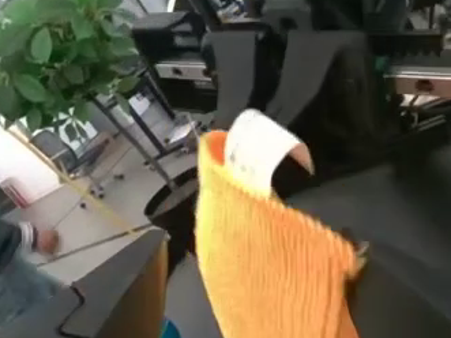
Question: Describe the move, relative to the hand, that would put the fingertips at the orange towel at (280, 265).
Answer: 0.007 meters right, 0.006 meters down, 0.003 meters forward

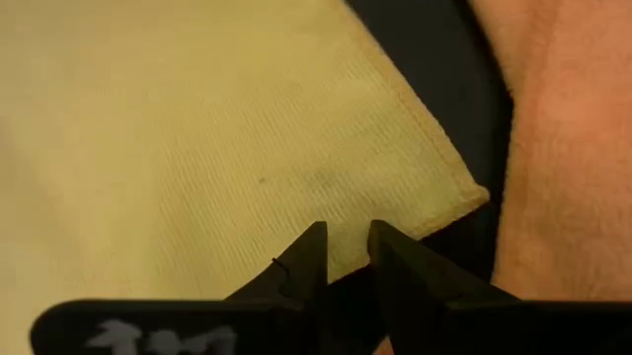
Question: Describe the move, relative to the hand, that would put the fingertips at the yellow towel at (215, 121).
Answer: 0.051 meters left, 0.032 meters up, 0.032 meters forward

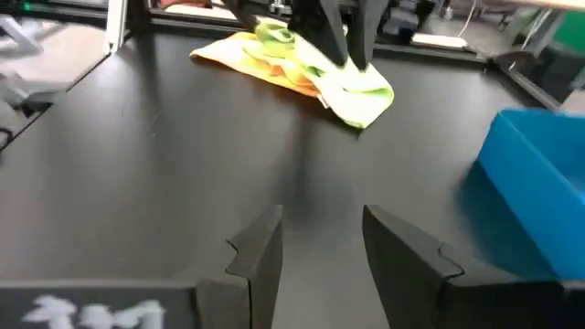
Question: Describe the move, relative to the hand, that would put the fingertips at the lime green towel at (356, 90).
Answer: 0.083 meters right, 0.005 meters up, 0.361 meters forward

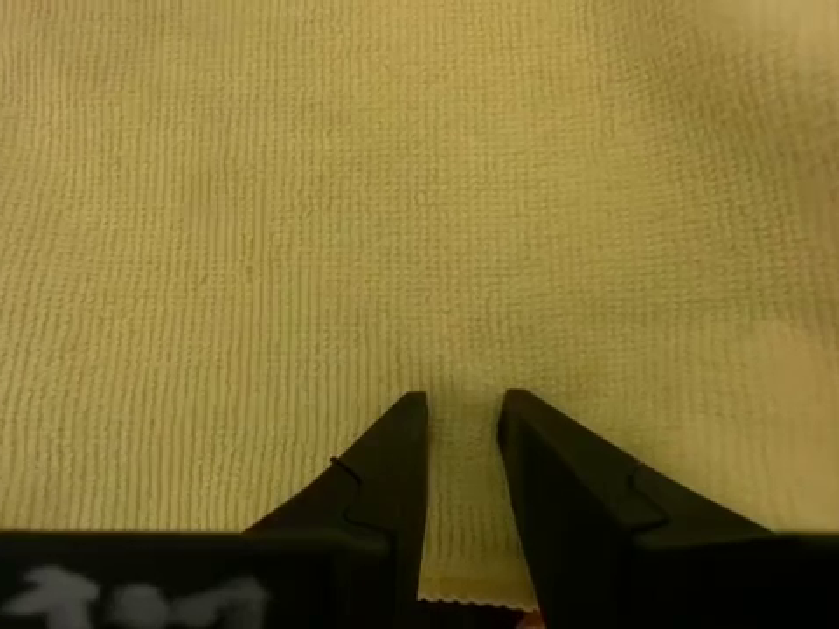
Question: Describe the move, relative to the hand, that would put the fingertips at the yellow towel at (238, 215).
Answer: 0.047 meters left, 0.034 meters up, 0.023 meters forward

